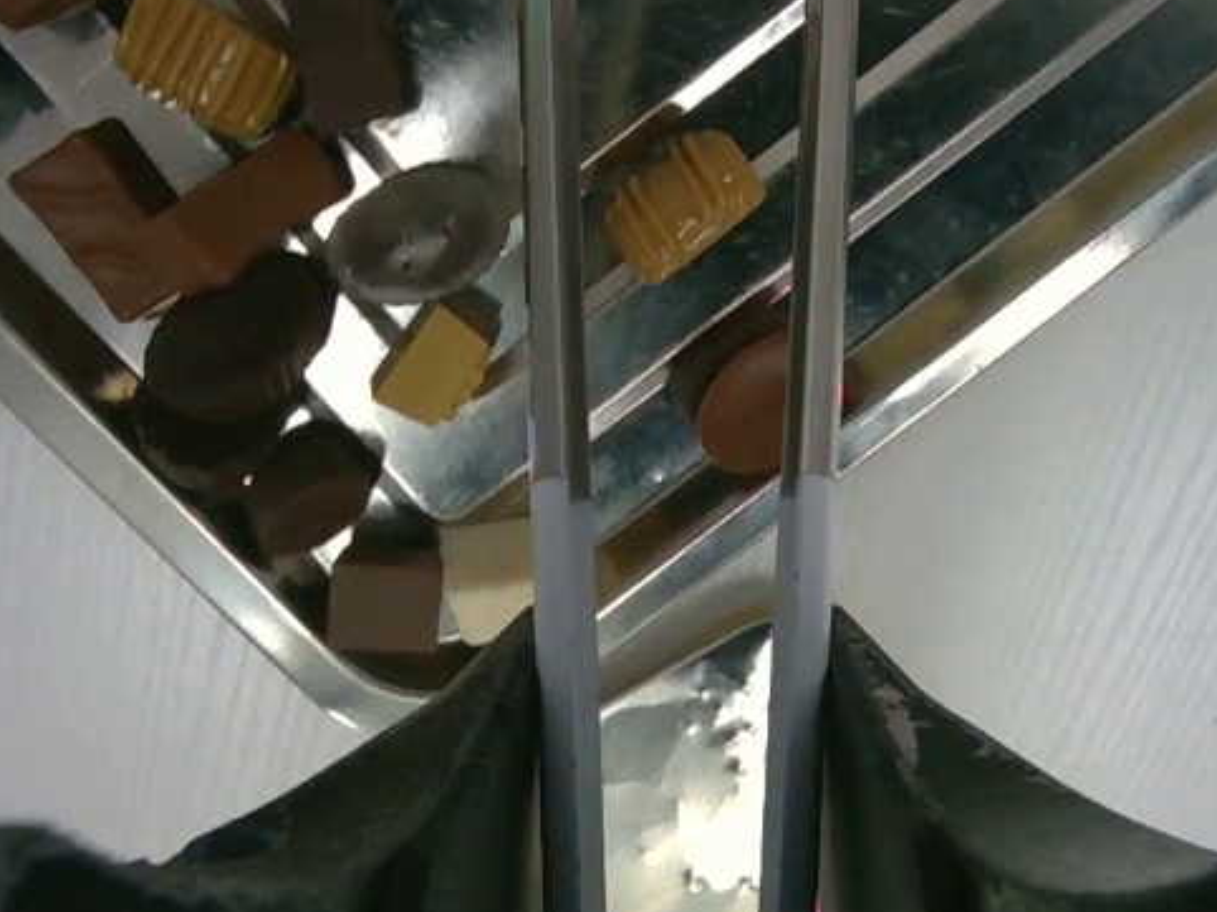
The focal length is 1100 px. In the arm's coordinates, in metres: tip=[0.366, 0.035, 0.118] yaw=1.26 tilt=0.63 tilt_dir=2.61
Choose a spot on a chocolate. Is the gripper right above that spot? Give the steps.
Chocolate: at (89, 188)
Spot straight below the gripper: (614, 450)
Gap right in the image ≈ -0.097 m
Gap up in the image ≈ 0.058 m
Image right, in the arm's axes = (cos(yaw), sin(yaw)) = (cos(1.26), sin(1.26)) = (0.306, 0.952)
Image up, in the arm's axes = (-sin(yaw), cos(yaw)) = (-0.952, 0.306)
Move = gap right · image right + gap up · image up = -0.097 · (0.306, 0.952) + 0.058 · (-0.952, 0.306) = (-0.085, -0.075) m
New position = tip + move = (0.366, 0.035) + (-0.085, -0.075) = (0.281, -0.040) m
Length of the move = √((-0.085)² + (-0.075)²) = 0.113 m
Lined up (within 0.02 m)? 0.113 ≥ 0.02, so no
